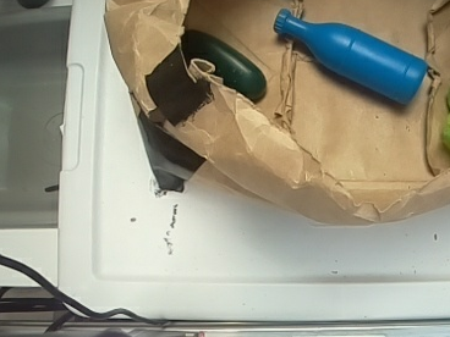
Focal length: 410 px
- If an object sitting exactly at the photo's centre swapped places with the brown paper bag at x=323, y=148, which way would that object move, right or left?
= right
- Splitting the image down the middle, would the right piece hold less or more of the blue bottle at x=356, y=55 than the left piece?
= more
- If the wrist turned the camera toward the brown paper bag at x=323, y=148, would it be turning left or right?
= right
